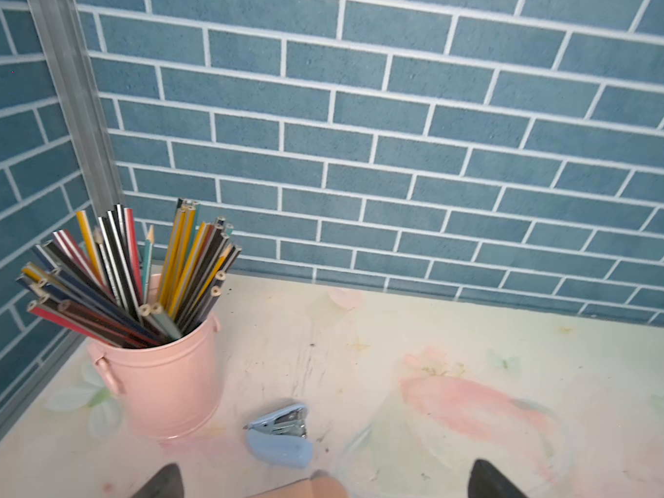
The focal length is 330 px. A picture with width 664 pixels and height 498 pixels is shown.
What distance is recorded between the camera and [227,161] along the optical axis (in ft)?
1.56

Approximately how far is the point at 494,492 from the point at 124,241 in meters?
0.31

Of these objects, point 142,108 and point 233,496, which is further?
point 142,108

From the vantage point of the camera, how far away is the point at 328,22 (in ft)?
1.31

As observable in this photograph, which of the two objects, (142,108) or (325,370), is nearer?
(325,370)

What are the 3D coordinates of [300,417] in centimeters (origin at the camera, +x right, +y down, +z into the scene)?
(-3.2, 15.7, 30.8)

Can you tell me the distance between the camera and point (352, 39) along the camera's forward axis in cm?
40.6

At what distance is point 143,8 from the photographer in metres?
0.40

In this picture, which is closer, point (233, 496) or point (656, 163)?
point (233, 496)

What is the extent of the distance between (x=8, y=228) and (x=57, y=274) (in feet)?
0.76

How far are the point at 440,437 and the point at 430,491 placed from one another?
2.21 inches

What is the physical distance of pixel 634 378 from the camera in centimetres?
43.9

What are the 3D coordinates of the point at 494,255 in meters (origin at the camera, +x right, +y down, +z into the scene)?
(0.258, 0.015, 0.533)

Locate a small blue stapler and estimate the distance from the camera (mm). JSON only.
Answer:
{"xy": [281, 436], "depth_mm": 281}

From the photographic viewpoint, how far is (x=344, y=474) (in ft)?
0.93

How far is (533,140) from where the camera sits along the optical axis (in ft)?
1.48

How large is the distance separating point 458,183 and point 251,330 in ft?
1.13

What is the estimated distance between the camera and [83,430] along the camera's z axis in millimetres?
288
